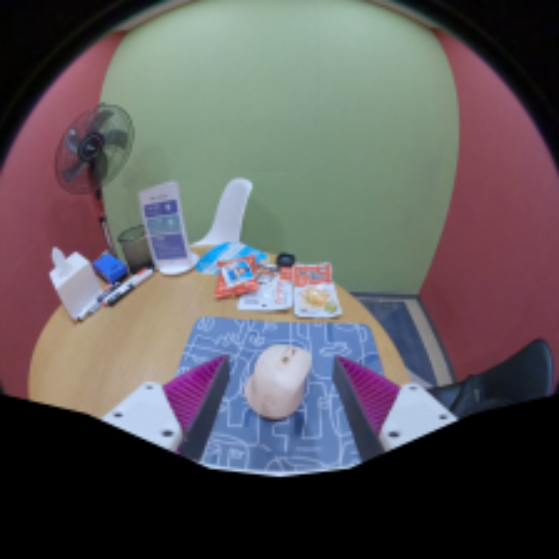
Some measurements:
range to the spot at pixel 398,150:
925 mm
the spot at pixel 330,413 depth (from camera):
233 mm
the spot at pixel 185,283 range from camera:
443 mm
